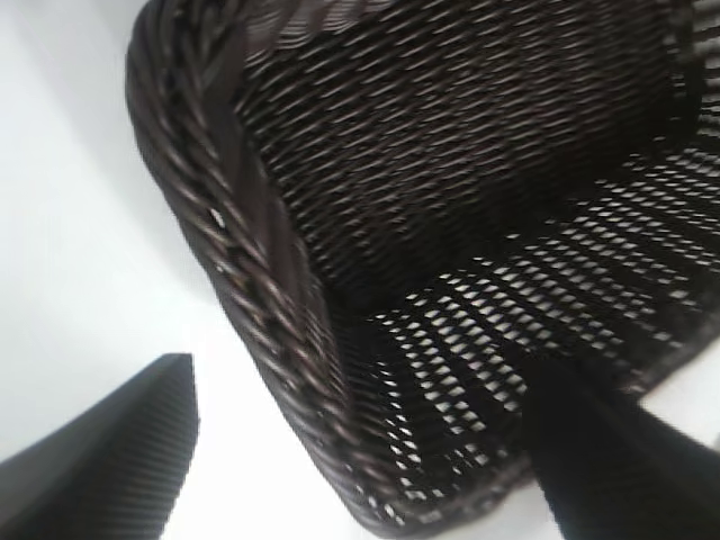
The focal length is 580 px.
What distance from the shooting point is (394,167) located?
28.1 cm

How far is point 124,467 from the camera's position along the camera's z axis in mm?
85

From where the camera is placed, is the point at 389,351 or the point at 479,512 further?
the point at 389,351

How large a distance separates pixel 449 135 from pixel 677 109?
0.502ft

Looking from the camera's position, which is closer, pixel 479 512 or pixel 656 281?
pixel 479 512

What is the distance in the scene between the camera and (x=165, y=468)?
0.336 ft

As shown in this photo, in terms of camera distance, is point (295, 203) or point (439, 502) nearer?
point (439, 502)

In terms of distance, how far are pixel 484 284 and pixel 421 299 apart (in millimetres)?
34

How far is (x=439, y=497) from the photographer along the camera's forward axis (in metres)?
0.218

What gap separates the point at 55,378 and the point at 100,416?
17.4cm

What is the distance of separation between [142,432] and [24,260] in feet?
0.541

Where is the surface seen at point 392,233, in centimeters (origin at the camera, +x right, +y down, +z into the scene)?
(1.3, -1.1, 28.9)

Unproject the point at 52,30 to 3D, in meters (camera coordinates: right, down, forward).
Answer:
(-0.113, -0.081, 0.211)

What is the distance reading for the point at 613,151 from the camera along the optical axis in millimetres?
334

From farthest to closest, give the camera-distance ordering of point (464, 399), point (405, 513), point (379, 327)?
point (379, 327) → point (464, 399) → point (405, 513)

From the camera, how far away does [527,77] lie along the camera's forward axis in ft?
0.983

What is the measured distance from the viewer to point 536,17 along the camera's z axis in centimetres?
29.3

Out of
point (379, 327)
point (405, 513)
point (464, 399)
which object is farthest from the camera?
point (379, 327)

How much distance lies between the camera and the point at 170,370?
0.344 feet

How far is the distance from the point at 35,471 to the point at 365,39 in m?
0.228

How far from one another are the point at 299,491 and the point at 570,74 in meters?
0.260

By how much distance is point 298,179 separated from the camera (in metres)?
0.264

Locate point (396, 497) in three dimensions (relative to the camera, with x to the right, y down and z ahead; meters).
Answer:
(0.011, 0.088, 0.213)
